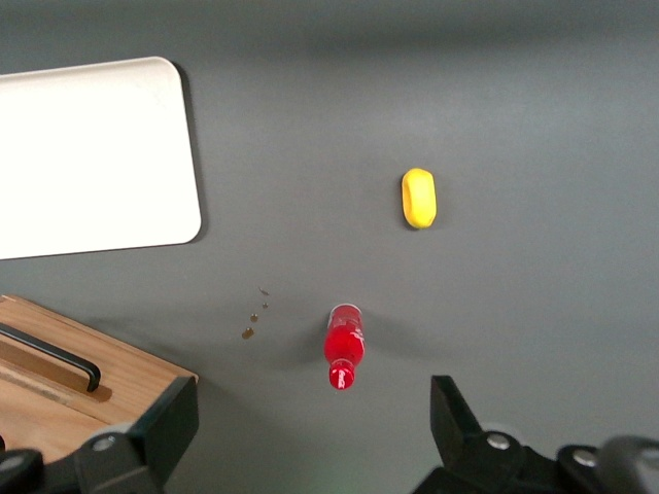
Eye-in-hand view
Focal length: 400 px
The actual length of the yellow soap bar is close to three inches.
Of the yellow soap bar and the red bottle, the red bottle is taller.
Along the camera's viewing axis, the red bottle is nineteen inches out.
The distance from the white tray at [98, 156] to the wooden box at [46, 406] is fourteen inches.
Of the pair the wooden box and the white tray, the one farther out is the white tray.
